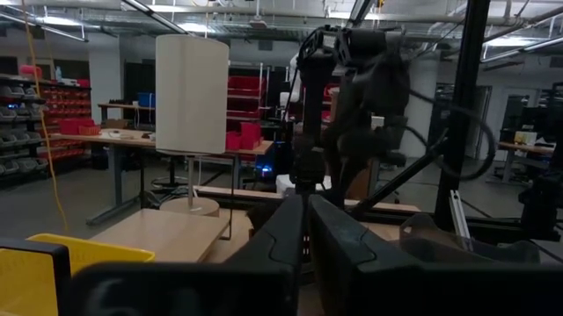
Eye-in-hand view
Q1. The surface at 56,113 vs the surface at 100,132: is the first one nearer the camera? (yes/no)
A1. No.

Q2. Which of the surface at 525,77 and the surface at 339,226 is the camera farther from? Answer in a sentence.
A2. As for the surface at 525,77 and the surface at 339,226, the farther away is the surface at 525,77.

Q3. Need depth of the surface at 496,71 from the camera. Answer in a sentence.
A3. The camera is separated from the surface at 496,71 by 4.68 m.

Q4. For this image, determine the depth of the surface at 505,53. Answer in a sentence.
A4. The scene depth at the surface at 505,53 is 4.39 m.

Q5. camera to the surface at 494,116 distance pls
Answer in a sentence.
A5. The estimated depth of the surface at 494,116 from the camera is 4.73 m.

